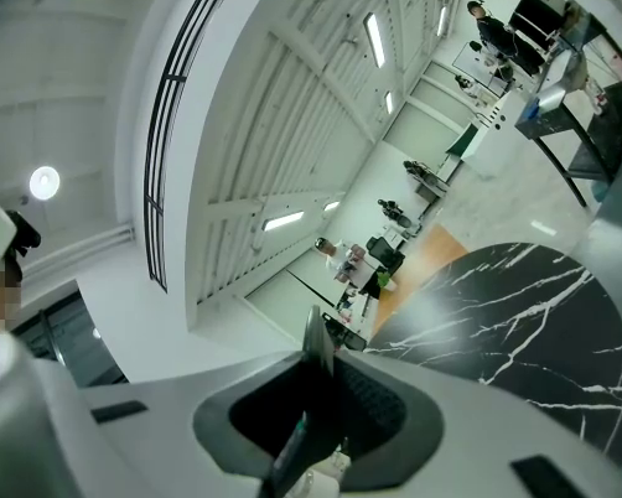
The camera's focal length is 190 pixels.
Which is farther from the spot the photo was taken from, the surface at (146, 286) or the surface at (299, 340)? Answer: the surface at (299, 340)
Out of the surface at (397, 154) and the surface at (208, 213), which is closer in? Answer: the surface at (208, 213)
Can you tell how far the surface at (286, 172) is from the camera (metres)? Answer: about 2.9 meters
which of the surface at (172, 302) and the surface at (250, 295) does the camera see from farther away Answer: the surface at (250, 295)
